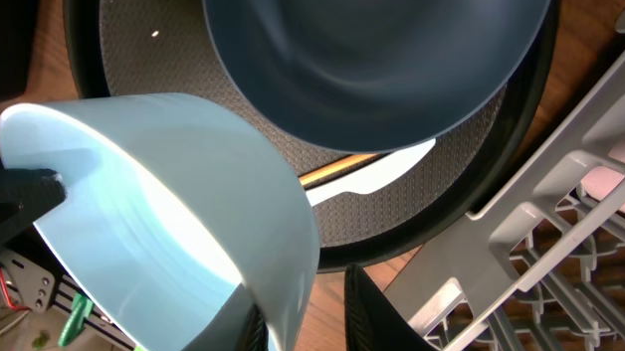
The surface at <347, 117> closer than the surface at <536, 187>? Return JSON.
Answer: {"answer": false}
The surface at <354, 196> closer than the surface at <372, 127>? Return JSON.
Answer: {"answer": false}
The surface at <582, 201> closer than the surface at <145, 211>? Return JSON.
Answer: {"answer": false}
